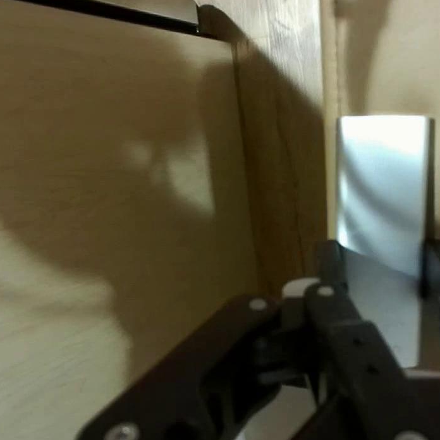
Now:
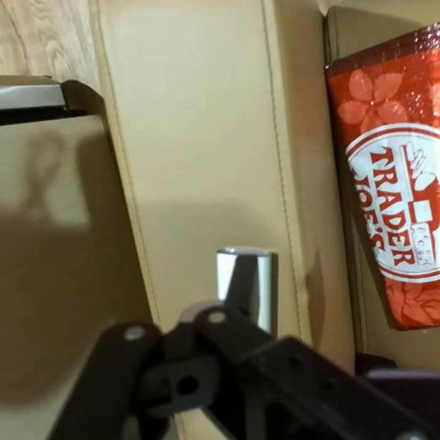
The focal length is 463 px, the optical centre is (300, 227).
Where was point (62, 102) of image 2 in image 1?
[196, 21]
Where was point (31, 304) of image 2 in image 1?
[142, 219]
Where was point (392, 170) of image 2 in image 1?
out of view
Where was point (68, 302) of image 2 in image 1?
[177, 228]
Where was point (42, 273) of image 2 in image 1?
[156, 190]
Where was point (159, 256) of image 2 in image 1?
out of view
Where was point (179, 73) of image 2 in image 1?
out of view
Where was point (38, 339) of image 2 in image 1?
[144, 258]
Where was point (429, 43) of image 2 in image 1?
out of view
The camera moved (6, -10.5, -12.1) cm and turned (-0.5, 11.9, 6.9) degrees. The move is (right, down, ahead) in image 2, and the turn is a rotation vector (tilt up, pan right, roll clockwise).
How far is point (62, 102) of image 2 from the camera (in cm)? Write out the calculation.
Match in image 1: (196, 21)
Lens distortion: small
Without the rotation = (196, 21) rotated by (0.5, -11.9, -6.9) degrees = (61, 21)
Shift in y = 21 - 102 = -81 px
Pixels from centre = 21 - 227 = -206 px
Depth = (focal length * move down - pixels from centre * move ahead) / shift = (463 * (-10.5) - (-206) * (-12.1)) / (-81) = (-4861.5 - 2492.6) / (-81) = -7354.1 / (-81) = 90.8 cm
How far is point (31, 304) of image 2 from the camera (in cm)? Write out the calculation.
Match in image 1: (142, 219)
Lens distortion: small
Without the rotation = (142, 219) rotated by (0.5, -11.9, -6.9) degrees = (25, 241)
Shift in y = 241 - 304 = -63 px
Pixels from centre = 241 - 227 = 14 px
Depth = (focal length * move down - pixels from centre * move ahead) / shift = (463 * (-10.5) - 14 * (-12.1)) / (-63) = (-4861.5 - (-169.4)) / (-63) = -4692.1 / (-63) = 74.5 cm
